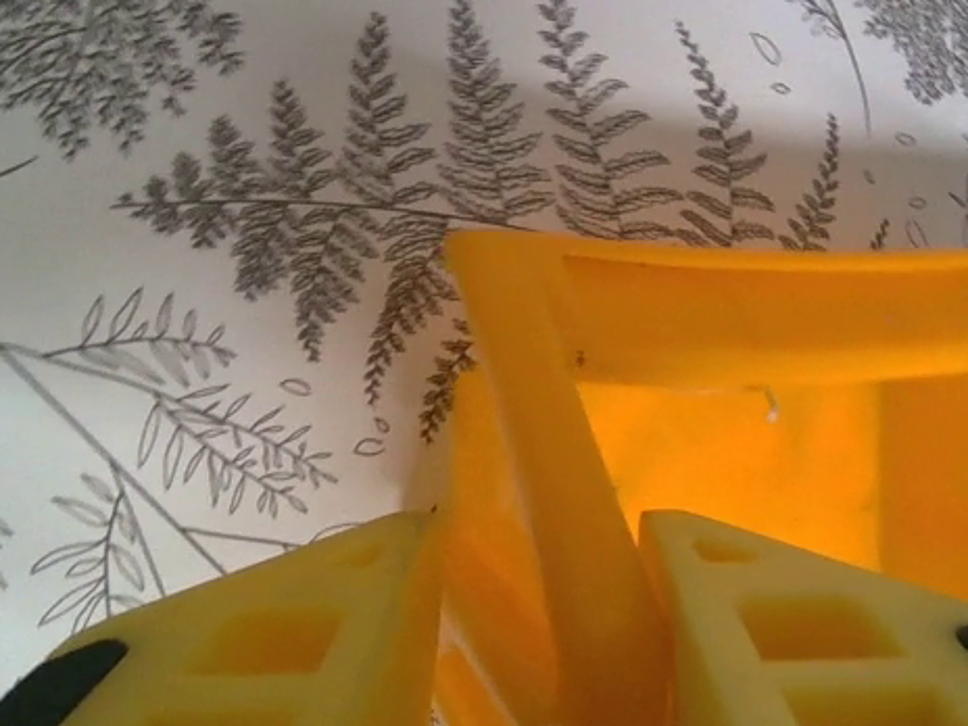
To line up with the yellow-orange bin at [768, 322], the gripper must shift right.
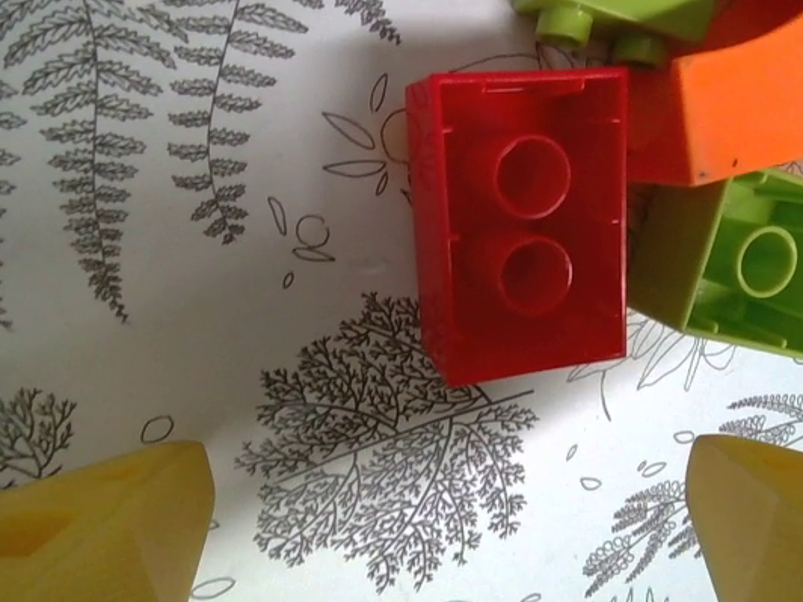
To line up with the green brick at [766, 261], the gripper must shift right.
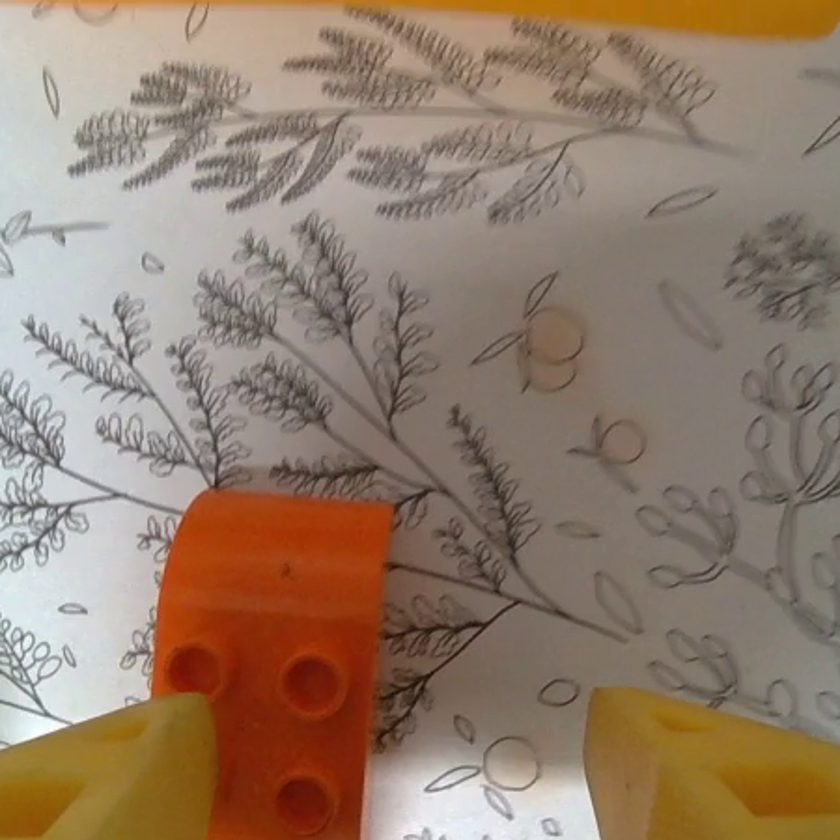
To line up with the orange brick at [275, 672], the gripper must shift left.
